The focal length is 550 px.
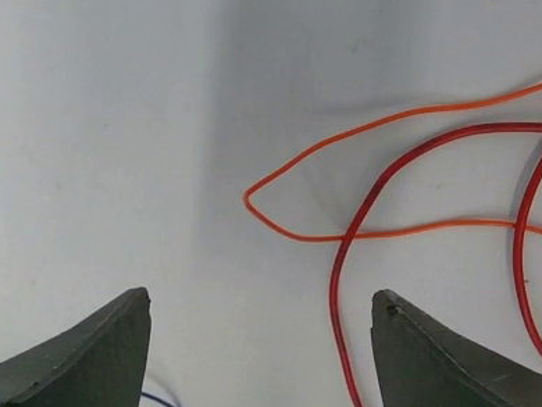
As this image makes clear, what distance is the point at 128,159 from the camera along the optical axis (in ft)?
0.672

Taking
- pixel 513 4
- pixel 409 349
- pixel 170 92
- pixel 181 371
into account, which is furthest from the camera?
pixel 181 371

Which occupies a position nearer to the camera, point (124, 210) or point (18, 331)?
point (124, 210)

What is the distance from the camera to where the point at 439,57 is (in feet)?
0.600

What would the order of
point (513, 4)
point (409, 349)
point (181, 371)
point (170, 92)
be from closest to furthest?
point (409, 349) < point (513, 4) < point (170, 92) < point (181, 371)

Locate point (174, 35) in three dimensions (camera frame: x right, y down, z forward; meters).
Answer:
(-0.034, -0.058, 0.191)

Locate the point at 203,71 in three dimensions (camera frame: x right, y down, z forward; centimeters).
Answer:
(-2.4, -4.6, 19.3)

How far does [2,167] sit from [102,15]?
0.236ft

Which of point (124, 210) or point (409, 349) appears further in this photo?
point (124, 210)

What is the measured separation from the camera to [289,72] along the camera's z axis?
0.623 feet

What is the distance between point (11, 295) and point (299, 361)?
0.125 meters

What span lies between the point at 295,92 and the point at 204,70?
3.3 cm

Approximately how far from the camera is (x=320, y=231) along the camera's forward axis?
0.666 ft

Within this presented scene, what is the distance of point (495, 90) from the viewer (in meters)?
0.183

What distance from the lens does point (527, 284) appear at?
0.650 feet

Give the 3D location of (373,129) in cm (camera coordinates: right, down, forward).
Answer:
(3.5, -2.5, 19.1)

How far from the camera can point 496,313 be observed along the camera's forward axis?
0.202 meters

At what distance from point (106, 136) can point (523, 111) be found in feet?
0.482

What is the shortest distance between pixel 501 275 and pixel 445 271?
20 millimetres

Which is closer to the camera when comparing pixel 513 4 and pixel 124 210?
pixel 513 4

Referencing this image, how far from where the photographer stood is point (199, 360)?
0.224m

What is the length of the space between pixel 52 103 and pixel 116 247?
0.195ft

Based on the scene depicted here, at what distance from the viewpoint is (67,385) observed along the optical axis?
0.282 ft
